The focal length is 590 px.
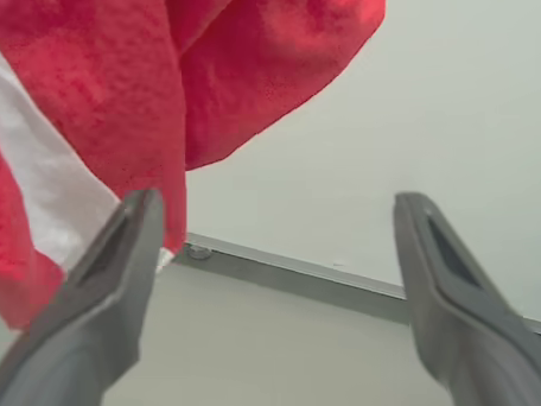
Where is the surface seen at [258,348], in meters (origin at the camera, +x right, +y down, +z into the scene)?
(-0.017, 0.191, 0.784)

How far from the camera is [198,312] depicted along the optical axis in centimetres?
83.3

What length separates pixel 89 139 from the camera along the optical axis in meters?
0.167

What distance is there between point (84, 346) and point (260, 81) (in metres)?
0.126

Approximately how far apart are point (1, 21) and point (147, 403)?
2.038 feet

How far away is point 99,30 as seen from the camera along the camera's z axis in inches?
6.27

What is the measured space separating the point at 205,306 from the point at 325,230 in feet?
0.678

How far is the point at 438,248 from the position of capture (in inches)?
3.62

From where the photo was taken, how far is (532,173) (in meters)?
0.672

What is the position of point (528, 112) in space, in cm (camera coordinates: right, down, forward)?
(28.3, -10.0, 64.0)

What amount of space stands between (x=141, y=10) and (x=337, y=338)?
70.6 cm

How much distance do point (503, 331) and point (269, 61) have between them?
0.129 m

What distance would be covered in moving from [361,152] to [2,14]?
59.7 cm

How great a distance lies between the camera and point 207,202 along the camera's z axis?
82.0cm

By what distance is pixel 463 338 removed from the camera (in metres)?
0.078

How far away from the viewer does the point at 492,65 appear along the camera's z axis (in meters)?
0.626

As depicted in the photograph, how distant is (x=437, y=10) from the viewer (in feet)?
2.009

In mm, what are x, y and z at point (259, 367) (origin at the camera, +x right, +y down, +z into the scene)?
(-15, 209, 760)
